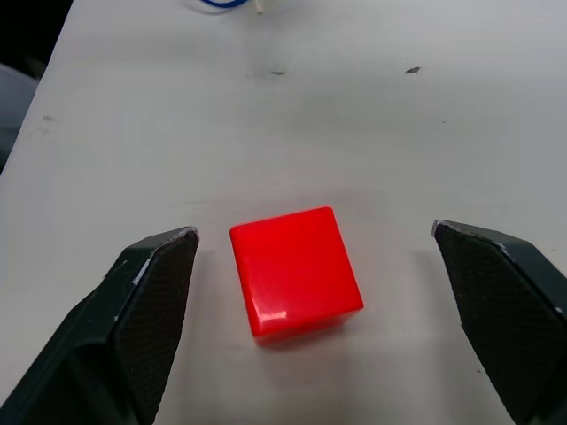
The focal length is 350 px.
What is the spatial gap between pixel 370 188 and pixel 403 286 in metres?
0.04

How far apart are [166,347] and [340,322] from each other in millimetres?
48

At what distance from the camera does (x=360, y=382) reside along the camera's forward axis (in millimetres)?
98

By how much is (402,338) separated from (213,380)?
5.6cm

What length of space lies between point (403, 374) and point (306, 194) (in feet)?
0.21

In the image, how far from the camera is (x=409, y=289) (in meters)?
0.11

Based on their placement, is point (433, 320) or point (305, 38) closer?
point (433, 320)

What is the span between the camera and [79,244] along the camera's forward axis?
4.57 inches

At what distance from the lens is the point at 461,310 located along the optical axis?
87 millimetres

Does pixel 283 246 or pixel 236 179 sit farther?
pixel 236 179

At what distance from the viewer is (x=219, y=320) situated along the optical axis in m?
0.10

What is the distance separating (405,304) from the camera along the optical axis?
107 mm

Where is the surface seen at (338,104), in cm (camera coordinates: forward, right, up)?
(14.6, 2.4, 4.5)

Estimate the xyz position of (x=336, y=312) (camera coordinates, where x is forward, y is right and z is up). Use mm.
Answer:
(87, 13, -26)

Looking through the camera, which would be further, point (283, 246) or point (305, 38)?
point (305, 38)

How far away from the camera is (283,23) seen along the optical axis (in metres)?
0.17

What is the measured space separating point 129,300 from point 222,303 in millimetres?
46

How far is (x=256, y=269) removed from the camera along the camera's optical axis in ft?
0.30

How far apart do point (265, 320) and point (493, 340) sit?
5.1 cm

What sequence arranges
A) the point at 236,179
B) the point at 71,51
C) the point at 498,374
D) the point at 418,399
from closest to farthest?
the point at 498,374
the point at 418,399
the point at 236,179
the point at 71,51

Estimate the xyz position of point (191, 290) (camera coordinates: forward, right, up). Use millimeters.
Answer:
(108, -28, -25)

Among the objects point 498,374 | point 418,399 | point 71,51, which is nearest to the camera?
point 498,374

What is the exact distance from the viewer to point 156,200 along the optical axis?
0.12 meters
